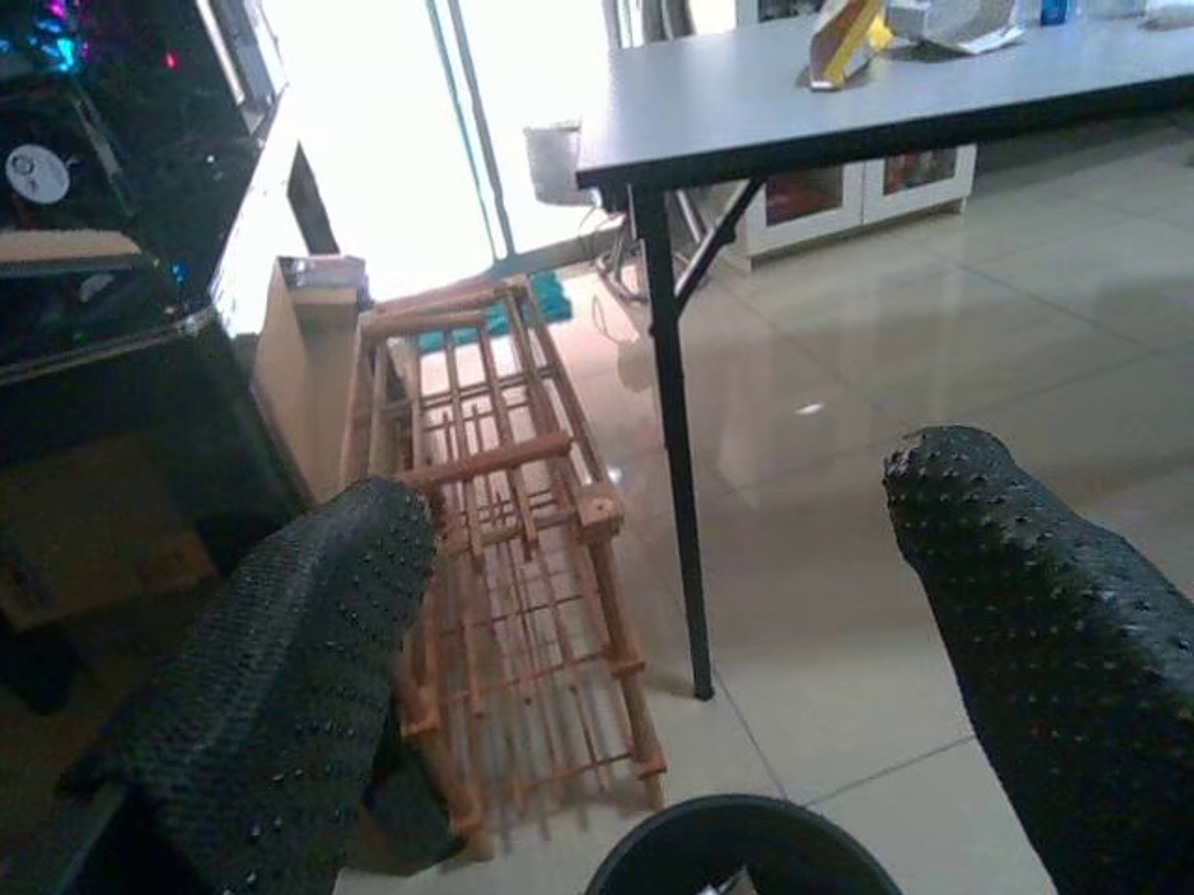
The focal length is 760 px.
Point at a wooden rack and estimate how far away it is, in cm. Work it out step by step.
Pixel: (515, 675)
Edge pixels: (433, 294), (554, 796)
Span in the image = sqrt((554 - 433)^2 + (796 - 294)^2) = 516 px
Actual span ≈ 63.3 cm
Distance = focal length * actual span / span in the image = 760 * 63.3 / 516 = 93.2 cm
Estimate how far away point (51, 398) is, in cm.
47.7
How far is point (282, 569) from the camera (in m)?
0.073
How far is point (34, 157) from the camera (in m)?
0.656
